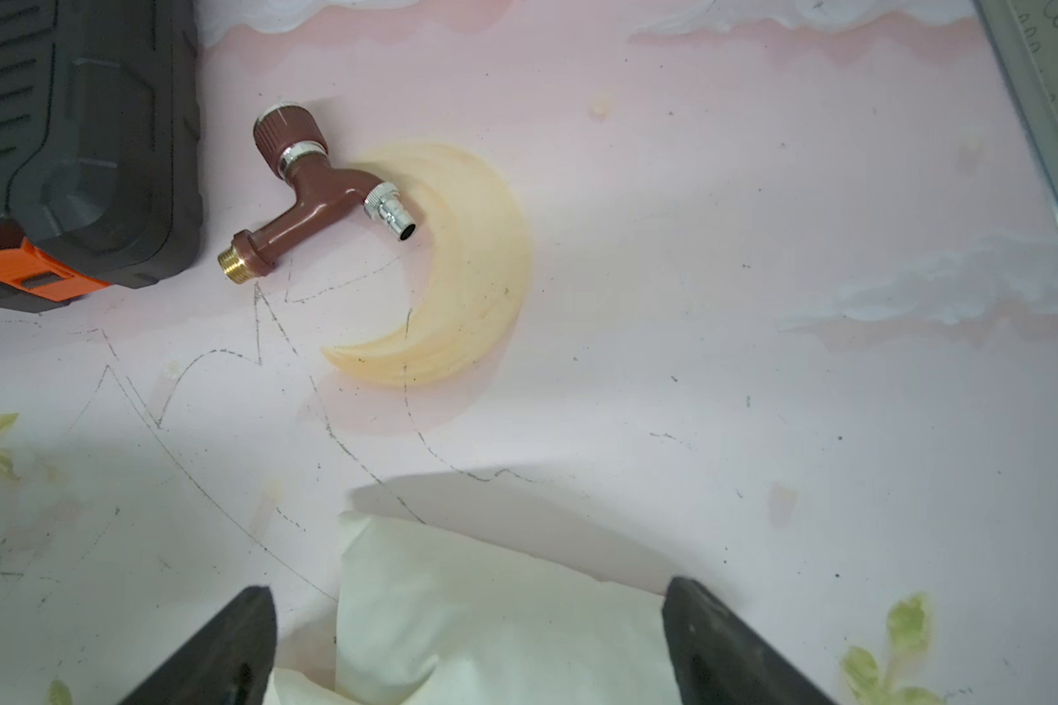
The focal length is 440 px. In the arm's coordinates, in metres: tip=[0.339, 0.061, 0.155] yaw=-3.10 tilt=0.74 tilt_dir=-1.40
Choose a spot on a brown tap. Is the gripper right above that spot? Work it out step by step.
Brown tap: pixel (320, 188)
Spot straight below the gripper: (499, 540)
Error right in the picture ≈ -0.103 m
Error up in the picture ≈ 0.185 m
Picture right, in the arm's axes = (cos(yaw), sin(yaw)) = (cos(-3.10), sin(-3.10)) = (-0.999, -0.042)
Picture up, in the arm's axes = (-sin(yaw), cos(yaw)) = (0.042, -0.999)
Move = error right × picture right + error up × picture up = -0.103 × (-0.999, -0.042) + 0.185 × (0.042, -0.999) = (0.111, -0.180) m
Target = tip + move = (0.339, 0.061) + (0.111, -0.180) = (0.450, -0.119) m
Length of the move = √(0.111² + (-0.180)²) = 0.211 m
Lined up (within 0.02 m)? 0.211 ≥ 0.02, so no
